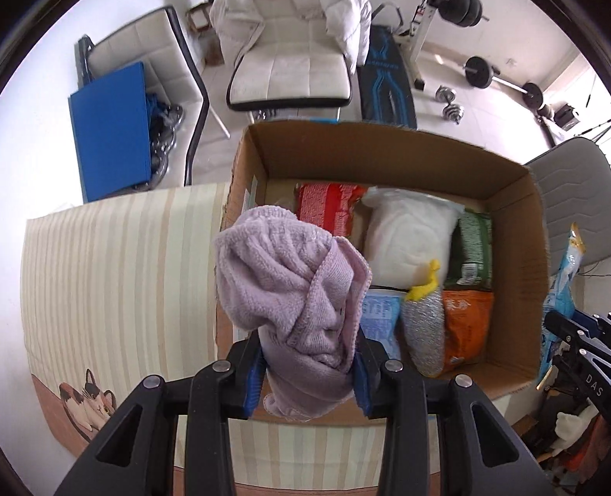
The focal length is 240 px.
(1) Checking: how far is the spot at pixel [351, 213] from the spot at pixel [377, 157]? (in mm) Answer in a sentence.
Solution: The straight-line distance between the spot at pixel [351, 213] and the spot at pixel [377, 157] is 61 mm.
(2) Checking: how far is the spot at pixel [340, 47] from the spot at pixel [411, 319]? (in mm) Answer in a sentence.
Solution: The straight-line distance between the spot at pixel [340, 47] and the spot at pixel [411, 319] is 874 mm.
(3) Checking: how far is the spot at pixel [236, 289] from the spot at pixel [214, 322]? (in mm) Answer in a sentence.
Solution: The straight-line distance between the spot at pixel [236, 289] and the spot at pixel [214, 322] is 191 mm.
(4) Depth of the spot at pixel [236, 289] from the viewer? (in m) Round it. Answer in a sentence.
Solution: The range from the camera to the spot at pixel [236, 289] is 0.09 m.
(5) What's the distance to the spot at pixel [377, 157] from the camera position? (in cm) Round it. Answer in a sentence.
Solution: The spot at pixel [377, 157] lies at roughly 21 cm from the camera.
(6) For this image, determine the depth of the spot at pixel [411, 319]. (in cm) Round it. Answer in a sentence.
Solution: From the lens, the spot at pixel [411, 319] is about 20 cm away.
